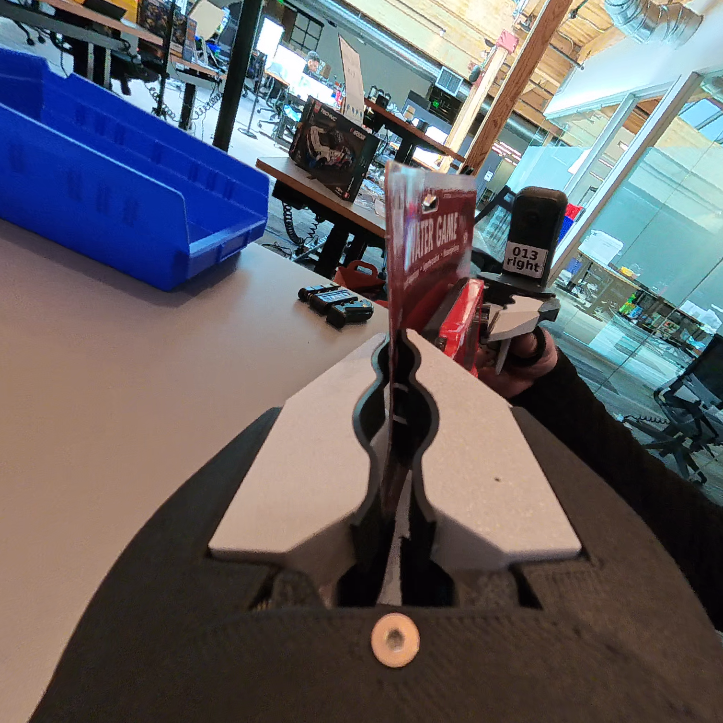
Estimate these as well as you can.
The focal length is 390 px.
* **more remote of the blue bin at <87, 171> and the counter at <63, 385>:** the blue bin
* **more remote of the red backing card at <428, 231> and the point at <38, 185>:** the point at <38, 185>
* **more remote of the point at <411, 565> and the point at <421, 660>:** the point at <411, 565>
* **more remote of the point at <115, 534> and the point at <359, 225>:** the point at <359, 225>
